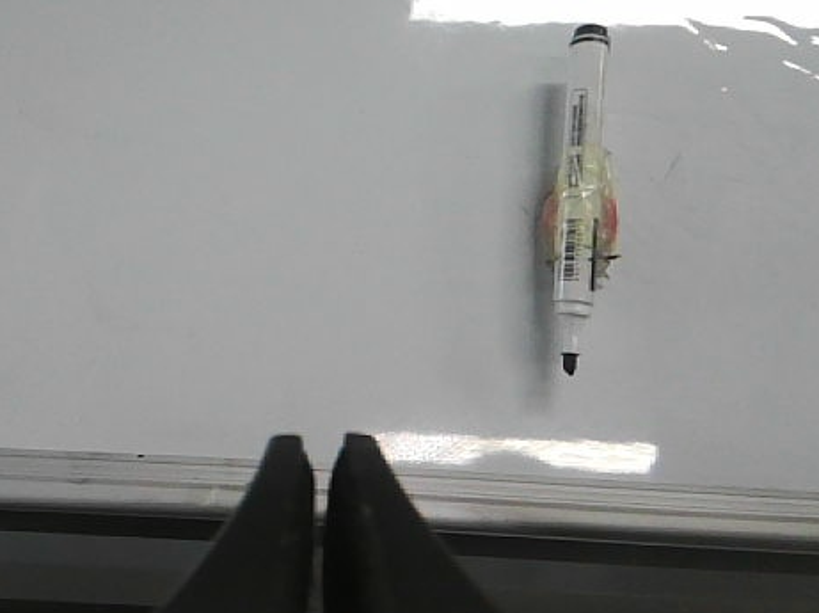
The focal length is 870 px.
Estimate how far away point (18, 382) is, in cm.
32.3
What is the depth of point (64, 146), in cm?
35.0
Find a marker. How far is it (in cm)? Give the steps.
Position in the image: (581, 196)
Edges: (551, 199), (613, 199)
Size in the image = 613 - 551 = 62 px
True size ~ 2.5 cm
Distance = focal length * true size / size in the image = 870 * 2.5 / 62 = 35.1 cm
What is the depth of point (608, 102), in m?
0.364
